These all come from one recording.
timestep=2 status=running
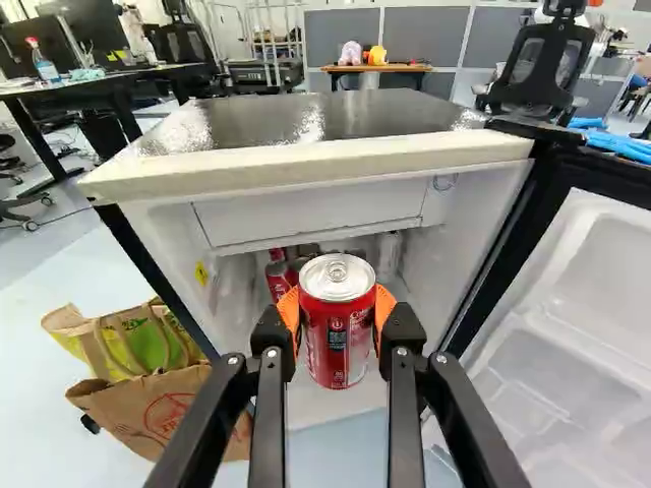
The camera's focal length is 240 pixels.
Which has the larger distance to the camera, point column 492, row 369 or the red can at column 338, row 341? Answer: point column 492, row 369
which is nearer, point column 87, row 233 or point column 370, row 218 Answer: point column 370, row 218
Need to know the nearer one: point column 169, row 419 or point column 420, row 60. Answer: point column 169, row 419
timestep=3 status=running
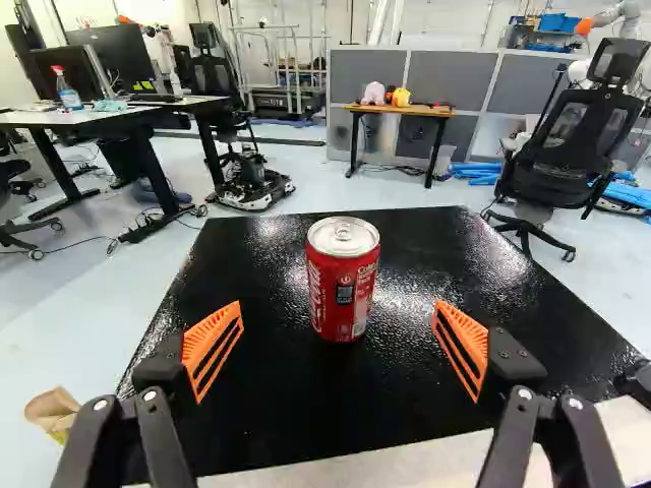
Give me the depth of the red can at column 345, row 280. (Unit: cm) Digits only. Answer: 18.2
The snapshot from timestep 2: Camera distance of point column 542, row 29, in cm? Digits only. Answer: 117.3
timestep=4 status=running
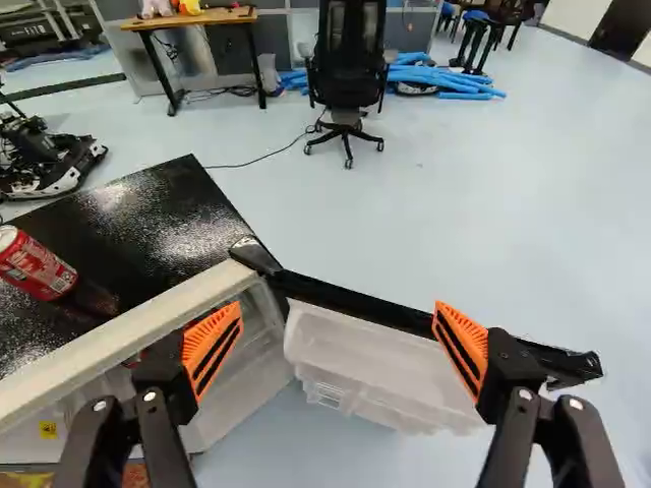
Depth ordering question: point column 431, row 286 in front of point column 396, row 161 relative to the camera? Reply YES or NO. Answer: YES
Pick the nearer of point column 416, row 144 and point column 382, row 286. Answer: point column 382, row 286
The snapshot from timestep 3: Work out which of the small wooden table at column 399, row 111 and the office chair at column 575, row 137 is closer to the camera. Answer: office chair
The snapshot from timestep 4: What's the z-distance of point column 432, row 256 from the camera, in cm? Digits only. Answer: 140.8
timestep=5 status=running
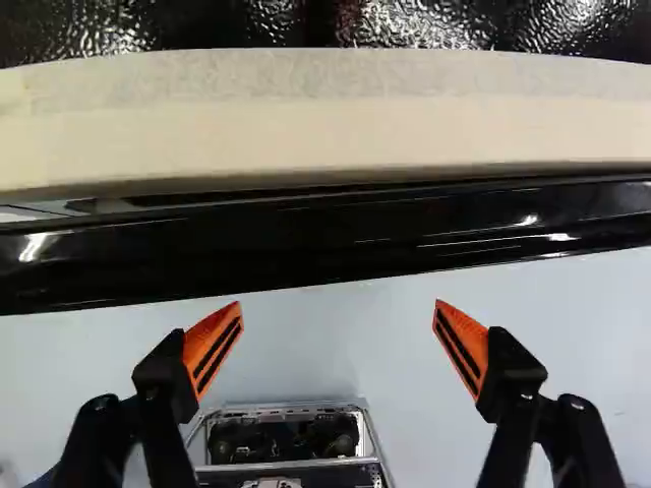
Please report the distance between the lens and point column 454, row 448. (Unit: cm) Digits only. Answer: 94.5
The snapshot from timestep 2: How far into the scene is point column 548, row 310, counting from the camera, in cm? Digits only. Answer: 27.5
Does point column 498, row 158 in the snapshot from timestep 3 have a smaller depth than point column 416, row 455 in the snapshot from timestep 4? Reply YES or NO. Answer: NO
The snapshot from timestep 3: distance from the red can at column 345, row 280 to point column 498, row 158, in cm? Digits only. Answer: 338.5
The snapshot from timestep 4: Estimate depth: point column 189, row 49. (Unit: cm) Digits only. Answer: 235.8
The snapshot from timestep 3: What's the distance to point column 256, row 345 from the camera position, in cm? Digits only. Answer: 22.3
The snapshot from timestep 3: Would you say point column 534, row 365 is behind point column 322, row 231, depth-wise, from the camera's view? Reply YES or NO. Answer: NO
